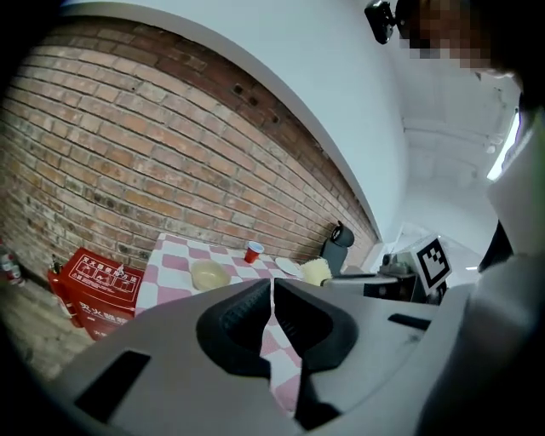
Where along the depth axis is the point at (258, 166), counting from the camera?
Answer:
roughly 21.5 inches
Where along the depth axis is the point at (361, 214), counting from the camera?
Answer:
roughly 51.8 inches
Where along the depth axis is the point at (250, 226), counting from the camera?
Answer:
roughly 25.0 inches
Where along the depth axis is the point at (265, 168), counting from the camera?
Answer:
roughly 22.3 inches
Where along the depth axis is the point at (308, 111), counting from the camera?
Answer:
roughly 16.6 inches
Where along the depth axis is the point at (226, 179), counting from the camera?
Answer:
roughly 19.6 inches
